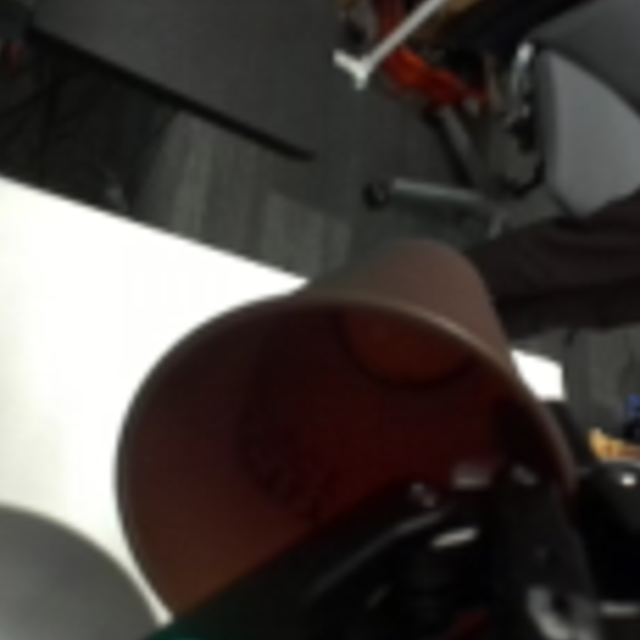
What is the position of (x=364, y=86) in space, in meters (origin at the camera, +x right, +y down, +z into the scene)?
(0.141, -0.708, 2.070)

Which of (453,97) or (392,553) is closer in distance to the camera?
(392,553)

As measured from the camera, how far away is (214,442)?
168 millimetres

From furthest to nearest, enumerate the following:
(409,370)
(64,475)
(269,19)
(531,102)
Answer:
1. (531,102)
2. (269,19)
3. (64,475)
4. (409,370)

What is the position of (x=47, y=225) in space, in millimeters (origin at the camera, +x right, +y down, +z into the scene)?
(-140, -49, 378)

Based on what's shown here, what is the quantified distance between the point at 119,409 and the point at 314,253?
4.644 feet

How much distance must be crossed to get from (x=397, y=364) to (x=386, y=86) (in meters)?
2.053

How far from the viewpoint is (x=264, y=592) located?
0.092m

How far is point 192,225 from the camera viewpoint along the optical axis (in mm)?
1584

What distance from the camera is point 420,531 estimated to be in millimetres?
104

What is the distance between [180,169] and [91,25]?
3.984ft

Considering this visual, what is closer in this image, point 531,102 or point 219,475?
point 219,475

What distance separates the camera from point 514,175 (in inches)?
92.63

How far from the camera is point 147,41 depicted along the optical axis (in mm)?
446

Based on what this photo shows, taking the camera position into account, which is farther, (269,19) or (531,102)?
(531,102)

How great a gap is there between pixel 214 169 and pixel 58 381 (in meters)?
1.378

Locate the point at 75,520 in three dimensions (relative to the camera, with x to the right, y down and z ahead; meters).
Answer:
(-0.113, 0.095, 0.333)

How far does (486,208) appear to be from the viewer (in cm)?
211.1

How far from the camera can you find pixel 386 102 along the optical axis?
2112 millimetres

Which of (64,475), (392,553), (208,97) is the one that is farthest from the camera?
(208,97)

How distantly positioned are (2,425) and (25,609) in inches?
3.25

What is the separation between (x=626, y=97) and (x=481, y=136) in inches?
20.24

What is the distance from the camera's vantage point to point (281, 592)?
0.092 meters
